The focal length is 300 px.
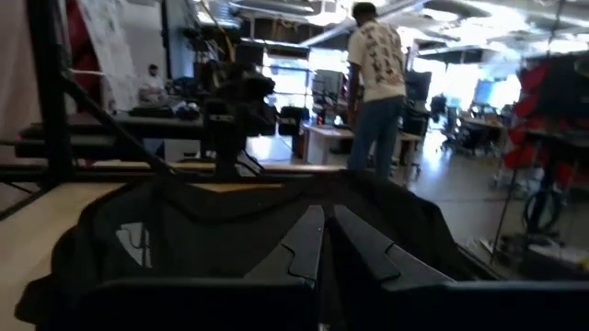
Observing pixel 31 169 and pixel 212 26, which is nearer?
pixel 31 169

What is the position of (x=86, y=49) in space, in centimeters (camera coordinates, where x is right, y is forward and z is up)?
(-158.7, 223.4, 89.3)

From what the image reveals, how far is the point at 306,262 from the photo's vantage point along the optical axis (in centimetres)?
6.4

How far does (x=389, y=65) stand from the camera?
250.7 centimetres

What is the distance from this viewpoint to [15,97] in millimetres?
1906

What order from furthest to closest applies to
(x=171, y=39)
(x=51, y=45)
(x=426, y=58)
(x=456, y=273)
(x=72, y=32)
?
(x=426, y=58), (x=72, y=32), (x=171, y=39), (x=51, y=45), (x=456, y=273)

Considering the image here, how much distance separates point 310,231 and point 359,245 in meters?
0.015

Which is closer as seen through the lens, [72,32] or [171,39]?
[171,39]

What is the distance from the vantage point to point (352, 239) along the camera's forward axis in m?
0.077

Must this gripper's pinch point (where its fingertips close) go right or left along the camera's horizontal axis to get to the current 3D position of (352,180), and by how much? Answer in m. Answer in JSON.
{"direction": "right", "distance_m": 0.080}

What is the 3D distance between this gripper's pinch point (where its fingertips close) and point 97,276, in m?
0.232

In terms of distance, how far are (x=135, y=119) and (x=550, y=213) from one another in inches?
115.60

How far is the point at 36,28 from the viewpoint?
0.577 m

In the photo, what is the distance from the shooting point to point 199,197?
1.347ft

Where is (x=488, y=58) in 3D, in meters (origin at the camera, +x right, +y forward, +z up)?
(3.752, 5.806, 2.138)

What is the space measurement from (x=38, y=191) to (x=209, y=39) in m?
0.940

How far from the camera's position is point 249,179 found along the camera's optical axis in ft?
2.480

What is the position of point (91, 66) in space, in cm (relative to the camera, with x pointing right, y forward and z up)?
(-156.6, 225.6, 76.8)

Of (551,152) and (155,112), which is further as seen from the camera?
(551,152)

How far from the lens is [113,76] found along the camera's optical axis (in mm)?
2433

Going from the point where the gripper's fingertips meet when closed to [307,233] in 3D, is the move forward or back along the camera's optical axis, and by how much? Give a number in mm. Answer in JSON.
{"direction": "back", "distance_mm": 28}

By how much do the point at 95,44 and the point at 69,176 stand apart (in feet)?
6.704

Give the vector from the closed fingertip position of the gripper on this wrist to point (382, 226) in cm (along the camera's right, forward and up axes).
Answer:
(10.5, 29.6, -6.2)

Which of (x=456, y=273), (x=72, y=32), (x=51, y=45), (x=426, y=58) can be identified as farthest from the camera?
(x=426, y=58)

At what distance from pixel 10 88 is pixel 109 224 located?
2.375 m

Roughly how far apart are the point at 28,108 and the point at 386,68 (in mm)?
2625

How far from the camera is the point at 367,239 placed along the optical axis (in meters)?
0.077
